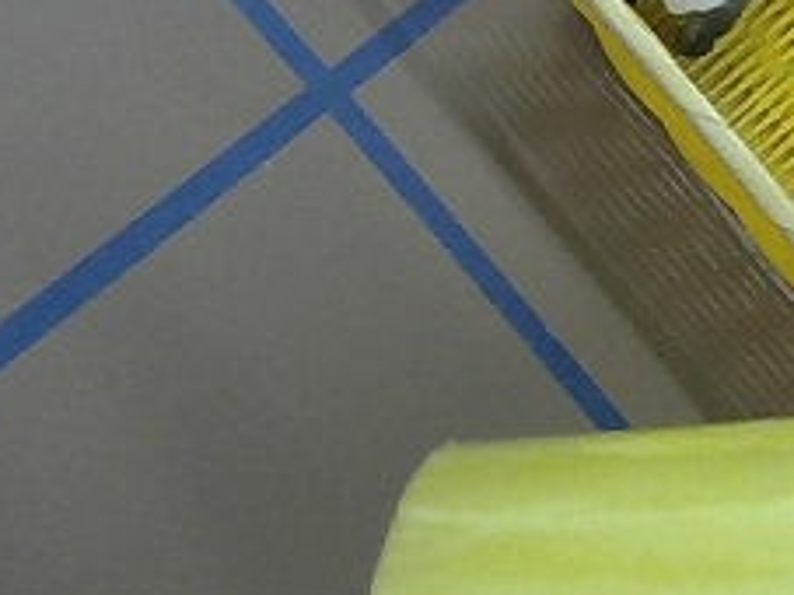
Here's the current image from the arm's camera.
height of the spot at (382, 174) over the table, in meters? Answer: It's 0.00 m up.
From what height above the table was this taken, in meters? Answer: The camera is at 0.44 m.
